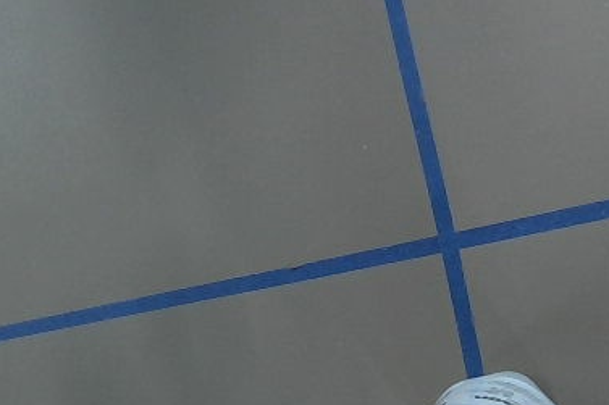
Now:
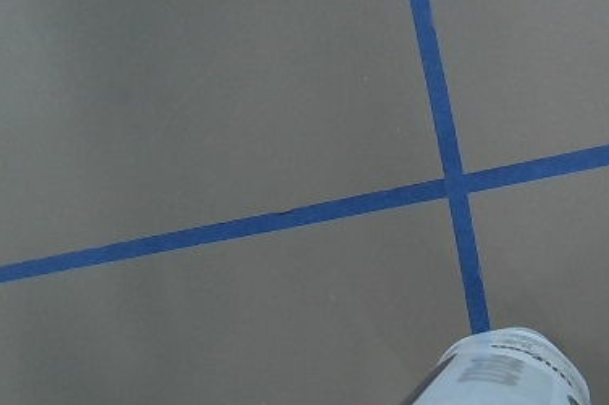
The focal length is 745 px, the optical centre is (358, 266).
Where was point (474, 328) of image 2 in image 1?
[468, 370]
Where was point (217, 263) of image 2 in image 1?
[236, 314]
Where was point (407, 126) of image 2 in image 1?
[403, 189]
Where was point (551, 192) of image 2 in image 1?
[534, 248]
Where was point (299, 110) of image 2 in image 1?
[306, 176]
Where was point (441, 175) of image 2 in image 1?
[435, 233]
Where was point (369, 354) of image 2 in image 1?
[374, 395]
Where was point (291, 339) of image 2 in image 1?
[304, 382]
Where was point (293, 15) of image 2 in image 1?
[298, 90]
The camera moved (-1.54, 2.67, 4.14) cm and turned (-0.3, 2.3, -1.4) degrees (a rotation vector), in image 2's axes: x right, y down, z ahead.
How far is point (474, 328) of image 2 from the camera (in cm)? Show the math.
Match in image 1: (468, 370)
Lens distortion: small
With the camera's turn undone = (468, 370) rotated by (0.3, -2.3, 1.4) degrees = (435, 368)
Shift in y = 368 - 328 = 40 px
Pixels from centre = 368 - 266 = 102 px
Depth = (focal length × move down - pixels from centre × move ahead) / shift = (745 × 2.67 - 102 × 4.14) / 40 = (1989.15 - 422.28) / 40 = 1566.87 / 40 = 39.2 cm
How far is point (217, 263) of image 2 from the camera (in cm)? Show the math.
Match in image 1: (236, 314)
Lens distortion: small
With the camera's turn undone = (236, 314) rotated by (0.3, -2.3, 1.4) degrees = (204, 307)
Shift in y = 307 - 263 = 44 px
Pixels from centre = 307 - 266 = 41 px
Depth = (focal length × move down - pixels from centre × move ahead) / shift = (745 × 2.67 - 41 × 4.14) / 44 = (1989.15 - 169.74) / 44 = 1819.41 / 44 = 41.4 cm
